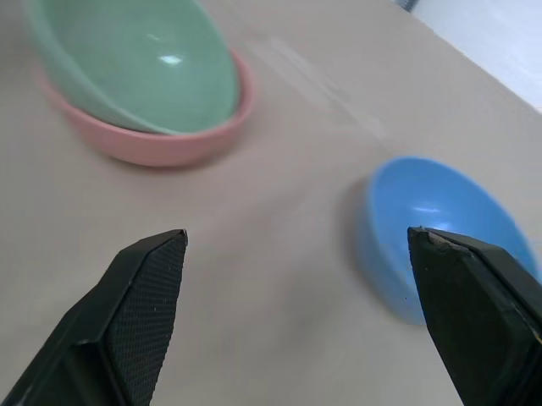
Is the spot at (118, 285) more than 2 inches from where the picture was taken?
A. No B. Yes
B.
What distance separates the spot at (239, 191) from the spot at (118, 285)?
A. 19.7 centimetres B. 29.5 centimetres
A.
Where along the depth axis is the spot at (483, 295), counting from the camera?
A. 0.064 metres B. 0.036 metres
A.
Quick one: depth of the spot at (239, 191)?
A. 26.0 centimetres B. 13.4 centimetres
A.
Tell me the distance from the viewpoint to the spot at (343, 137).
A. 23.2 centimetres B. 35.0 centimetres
B.
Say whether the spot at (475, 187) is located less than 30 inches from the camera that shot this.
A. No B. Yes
B.
